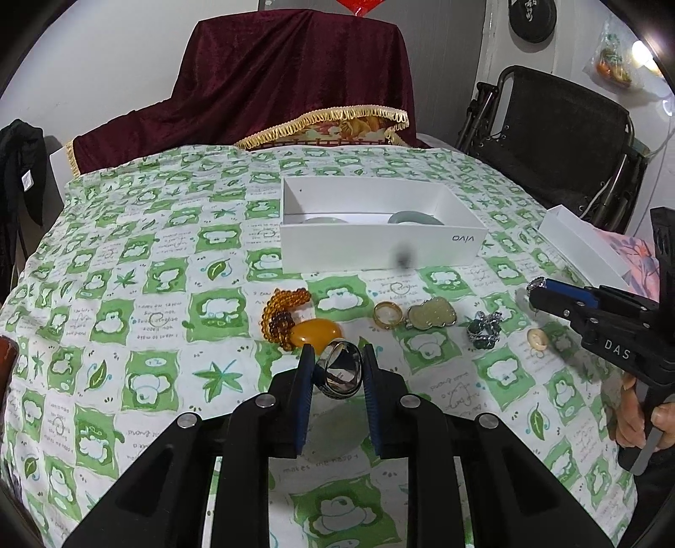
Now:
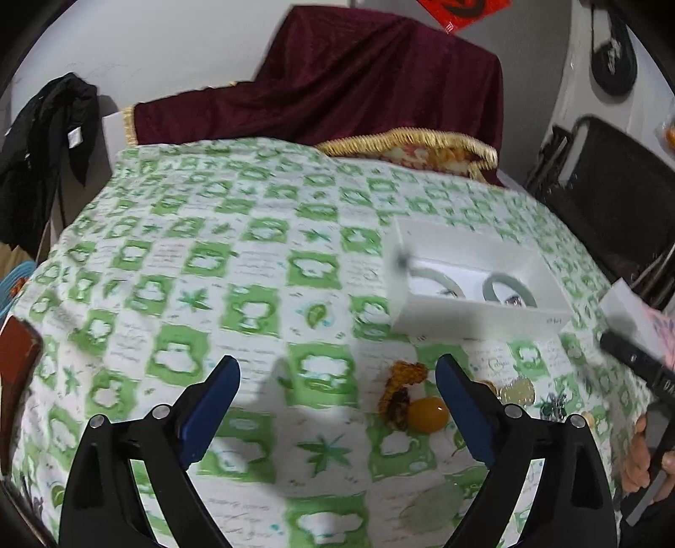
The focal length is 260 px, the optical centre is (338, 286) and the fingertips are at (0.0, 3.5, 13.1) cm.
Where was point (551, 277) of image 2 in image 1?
[461, 203]
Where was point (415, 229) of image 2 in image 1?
[308, 185]
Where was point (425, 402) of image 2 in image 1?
[310, 323]
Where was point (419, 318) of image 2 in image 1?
[302, 251]
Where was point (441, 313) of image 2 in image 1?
[319, 243]
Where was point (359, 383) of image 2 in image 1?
[249, 316]
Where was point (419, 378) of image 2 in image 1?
[298, 300]
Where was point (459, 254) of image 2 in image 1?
[361, 202]
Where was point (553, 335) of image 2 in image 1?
[476, 259]
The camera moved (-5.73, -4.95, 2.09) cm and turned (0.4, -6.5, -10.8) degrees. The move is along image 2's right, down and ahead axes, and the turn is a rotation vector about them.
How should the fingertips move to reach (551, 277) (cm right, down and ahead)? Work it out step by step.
Match in image 1: (461, 203)
Lens distortion: too large to triangulate
Depth ≈ 20.8 cm
Right of the camera ≈ 22.9 cm
Down from the camera ≈ -1.0 cm
Offset = (right, down, depth) − fingertips = (22.9, -1.0, 20.8) − (0.0, 3.5, 13.1) = (22.9, -4.5, 7.7) cm
Between the fingers? no
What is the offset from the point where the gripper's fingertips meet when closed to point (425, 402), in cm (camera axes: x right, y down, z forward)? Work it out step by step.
Match in image 1: (310, 323)
Lens distortion: too large to triangulate
Depth ≈ 14.1 cm
Right of the camera ≈ 5.3 cm
Down from the camera ≈ 7.1 cm
Offset = (right, down, depth) − fingertips = (5.3, 7.1, 14.1) − (0.0, 3.5, 13.1) = (5.3, 3.6, 1.0) cm
Between the fingers? no
